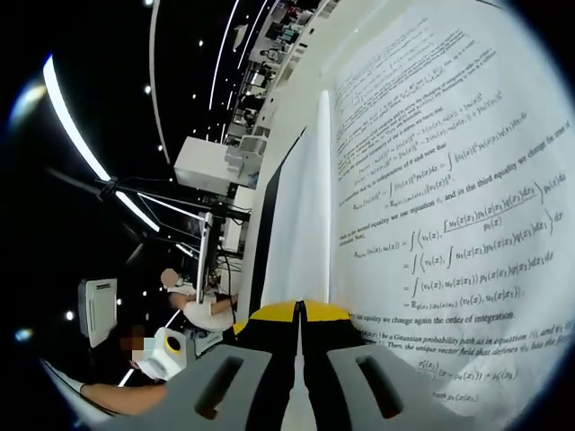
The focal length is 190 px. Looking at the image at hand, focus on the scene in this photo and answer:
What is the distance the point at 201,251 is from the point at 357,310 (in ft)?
1.63

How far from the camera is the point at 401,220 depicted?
72 mm

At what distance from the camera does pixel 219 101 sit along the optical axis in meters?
4.40

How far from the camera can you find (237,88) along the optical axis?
173.85 inches

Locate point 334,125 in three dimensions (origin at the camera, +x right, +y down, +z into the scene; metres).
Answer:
(0.035, -0.084, 0.152)

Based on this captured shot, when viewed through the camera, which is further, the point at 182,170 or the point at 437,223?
the point at 182,170

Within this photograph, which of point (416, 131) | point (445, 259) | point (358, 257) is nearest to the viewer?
point (445, 259)

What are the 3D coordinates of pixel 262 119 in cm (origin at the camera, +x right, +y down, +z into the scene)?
(-49.5, -151.5, 257.3)

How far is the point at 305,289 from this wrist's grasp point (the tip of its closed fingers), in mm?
18

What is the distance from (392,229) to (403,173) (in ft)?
0.09

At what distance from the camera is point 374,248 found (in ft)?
0.28

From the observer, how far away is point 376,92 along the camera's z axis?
0.330 feet

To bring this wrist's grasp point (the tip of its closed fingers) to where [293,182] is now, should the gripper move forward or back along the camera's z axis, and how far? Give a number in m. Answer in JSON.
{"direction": "forward", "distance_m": 0.124}

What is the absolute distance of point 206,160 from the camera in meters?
4.00

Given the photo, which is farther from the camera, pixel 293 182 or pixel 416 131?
pixel 293 182

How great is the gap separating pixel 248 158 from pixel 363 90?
359.4 cm

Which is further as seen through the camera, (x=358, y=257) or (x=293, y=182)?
(x=293, y=182)

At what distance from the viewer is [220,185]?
4.26 metres

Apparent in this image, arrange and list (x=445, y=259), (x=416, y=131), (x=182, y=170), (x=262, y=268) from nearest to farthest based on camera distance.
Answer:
(x=445, y=259) → (x=416, y=131) → (x=262, y=268) → (x=182, y=170)

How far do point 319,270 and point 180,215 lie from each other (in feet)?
1.75

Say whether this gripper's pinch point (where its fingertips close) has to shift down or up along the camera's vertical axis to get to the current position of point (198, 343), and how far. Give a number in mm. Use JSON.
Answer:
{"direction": "down", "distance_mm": 128}

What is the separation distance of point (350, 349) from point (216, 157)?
4712 millimetres

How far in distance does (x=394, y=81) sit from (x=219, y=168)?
4488mm

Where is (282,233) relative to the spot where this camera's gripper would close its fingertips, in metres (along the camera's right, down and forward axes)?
(-0.020, -0.044, 0.116)

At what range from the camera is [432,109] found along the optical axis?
0.197ft

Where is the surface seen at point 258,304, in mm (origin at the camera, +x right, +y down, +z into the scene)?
(-61, 141, 287)

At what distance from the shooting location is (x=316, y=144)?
180 millimetres
